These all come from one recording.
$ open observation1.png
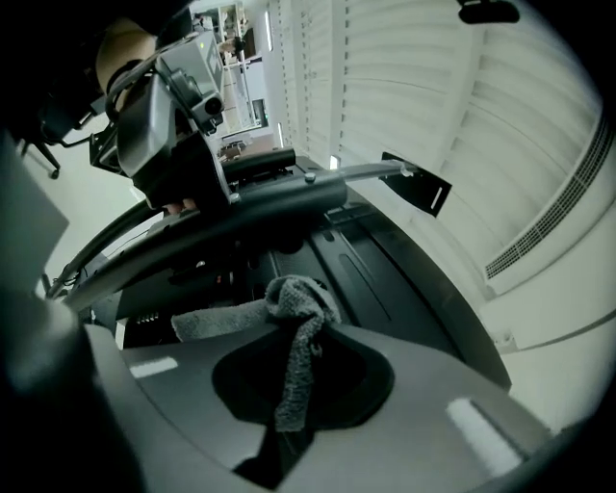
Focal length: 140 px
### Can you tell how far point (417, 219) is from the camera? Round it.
Approx. 1.4m.

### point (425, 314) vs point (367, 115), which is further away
Point (367, 115).

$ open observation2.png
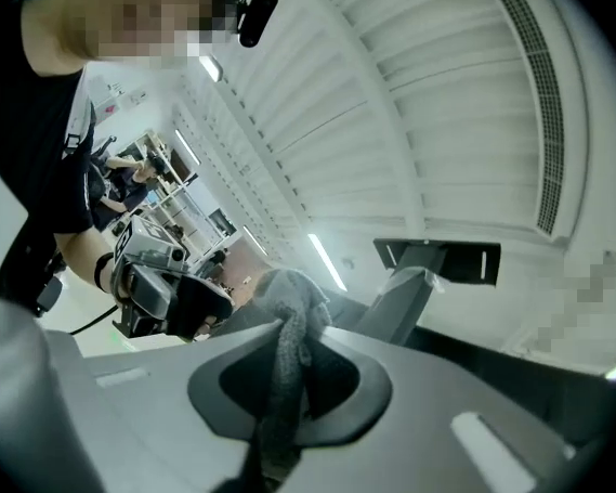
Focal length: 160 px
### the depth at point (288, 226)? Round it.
Approx. 3.5m.

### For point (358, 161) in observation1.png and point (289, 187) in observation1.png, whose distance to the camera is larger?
Point (358, 161) in observation1.png.

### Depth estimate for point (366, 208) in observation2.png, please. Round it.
Approx. 1.7m.

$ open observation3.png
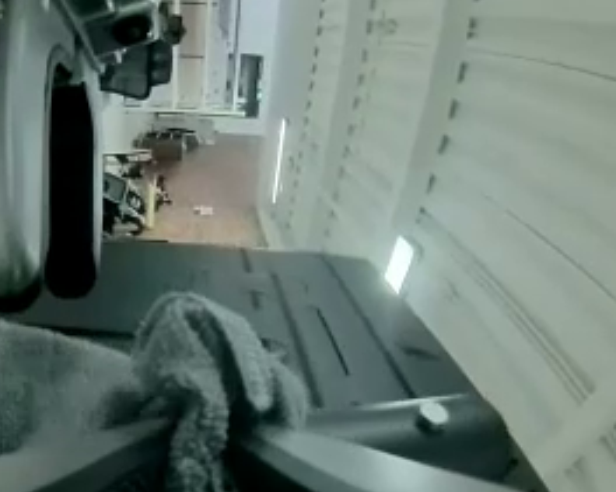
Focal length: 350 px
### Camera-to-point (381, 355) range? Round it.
Approx. 0.4m.

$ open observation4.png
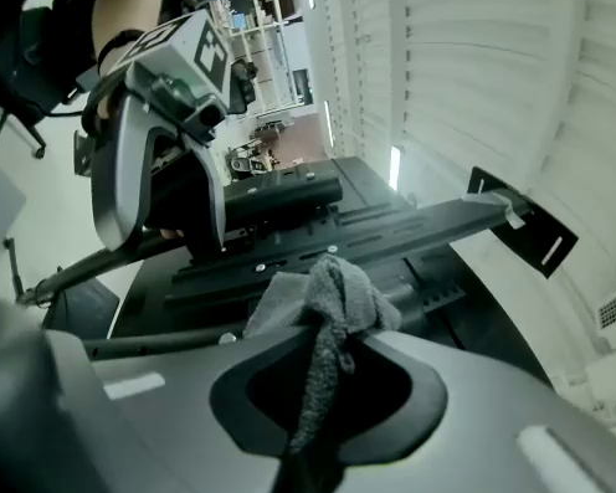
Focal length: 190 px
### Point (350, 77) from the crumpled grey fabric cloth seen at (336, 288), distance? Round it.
Approx. 4.0m.

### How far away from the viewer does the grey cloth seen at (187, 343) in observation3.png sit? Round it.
Approx. 0.1m.

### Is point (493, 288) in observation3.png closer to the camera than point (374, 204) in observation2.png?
Nope.

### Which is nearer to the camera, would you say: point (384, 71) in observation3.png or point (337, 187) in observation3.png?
Point (384, 71) in observation3.png.

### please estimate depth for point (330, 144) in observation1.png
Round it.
Approx. 2.2m.

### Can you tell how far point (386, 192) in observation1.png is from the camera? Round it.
Approx. 1.7m.

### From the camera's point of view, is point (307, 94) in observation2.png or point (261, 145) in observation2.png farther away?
Point (261, 145) in observation2.png.

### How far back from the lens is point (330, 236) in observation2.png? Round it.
Approx. 2.7m.

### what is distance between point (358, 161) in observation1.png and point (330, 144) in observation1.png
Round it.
Approx. 0.7m.

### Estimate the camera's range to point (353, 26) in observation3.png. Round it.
Approx. 3.3m.

